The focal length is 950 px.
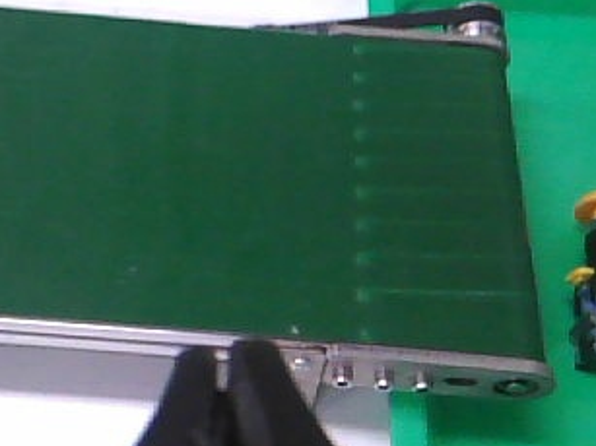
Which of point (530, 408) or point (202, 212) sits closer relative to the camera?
point (202, 212)

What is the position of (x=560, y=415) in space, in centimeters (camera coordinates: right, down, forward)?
(10.7, 7.8, 41.0)

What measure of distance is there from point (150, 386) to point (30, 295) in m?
0.080

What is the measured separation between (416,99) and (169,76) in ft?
0.340

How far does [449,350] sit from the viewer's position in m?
0.345

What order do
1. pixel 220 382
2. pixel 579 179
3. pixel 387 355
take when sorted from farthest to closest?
1. pixel 579 179
2. pixel 387 355
3. pixel 220 382

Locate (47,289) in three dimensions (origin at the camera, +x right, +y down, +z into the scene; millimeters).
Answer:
(-89, 24, 338)

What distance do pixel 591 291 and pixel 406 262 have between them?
98 mm

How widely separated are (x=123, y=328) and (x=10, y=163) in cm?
8.2

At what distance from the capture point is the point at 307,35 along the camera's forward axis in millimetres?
413

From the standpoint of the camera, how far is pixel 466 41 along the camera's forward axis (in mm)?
421

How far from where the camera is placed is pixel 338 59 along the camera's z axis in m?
0.408

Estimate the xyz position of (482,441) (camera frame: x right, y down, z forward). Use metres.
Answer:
(0.073, 0.087, 0.400)

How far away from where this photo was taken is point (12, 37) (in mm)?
394

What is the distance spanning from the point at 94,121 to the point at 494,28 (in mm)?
181

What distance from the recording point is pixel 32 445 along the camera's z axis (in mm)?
377

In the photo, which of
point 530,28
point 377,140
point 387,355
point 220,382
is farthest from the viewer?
point 530,28

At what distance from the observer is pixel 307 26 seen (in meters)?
0.439

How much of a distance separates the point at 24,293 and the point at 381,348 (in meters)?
0.128

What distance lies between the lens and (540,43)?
1.690 feet

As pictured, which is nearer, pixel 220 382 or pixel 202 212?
pixel 220 382

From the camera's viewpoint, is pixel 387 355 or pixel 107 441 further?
pixel 107 441

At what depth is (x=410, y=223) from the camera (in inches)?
14.58
